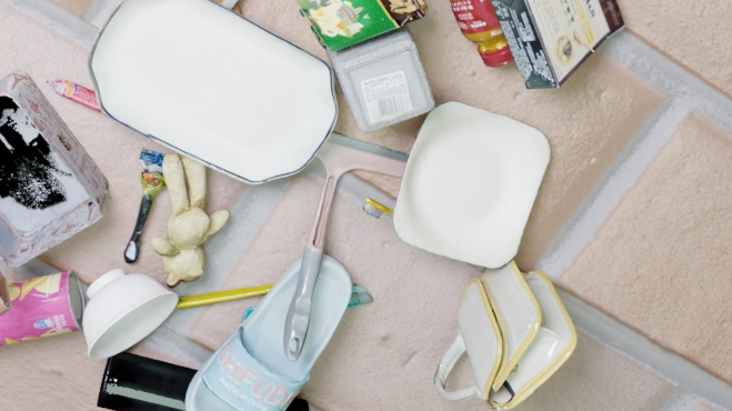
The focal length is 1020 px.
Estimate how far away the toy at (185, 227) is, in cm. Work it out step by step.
Opposite edges: (189, 157), (170, 286)
Physical size across the view ≈ 14.3 cm
Size in pixels = √((189 - 170)² + (286 - 157)²) = 130 px
Distance = focal length · physical size / size in pixels = 1020 · 14.3 / 130 = 112.2 cm
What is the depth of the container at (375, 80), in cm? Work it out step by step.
Opposite edges: (369, 39), (398, 123)
Physical size across the view ≈ 9.0 cm
Size in pixels = √((398 - 369)² + (123 - 39)²) = 89 px
Distance = focal length · physical size / size in pixels = 1020 · 9.0 / 89 = 103.1 cm
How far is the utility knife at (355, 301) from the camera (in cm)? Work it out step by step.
Opposite edges: (243, 320), (370, 292)
Physical size across the view ≈ 15.1 cm
Size in pixels = √((370 - 243)² + (320 - 292)²) = 130 px
Distance = focal length · physical size / size in pixels = 1020 · 15.1 / 130 = 118.5 cm
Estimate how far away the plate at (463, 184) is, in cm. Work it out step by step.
Opposite edges: (495, 113), (443, 256)
Physical size across the view ≈ 16.5 cm
Size in pixels = √((495 - 443)² + (256 - 113)²) = 152 px
Distance = focal length · physical size / size in pixels = 1020 · 16.5 / 152 = 110.7 cm
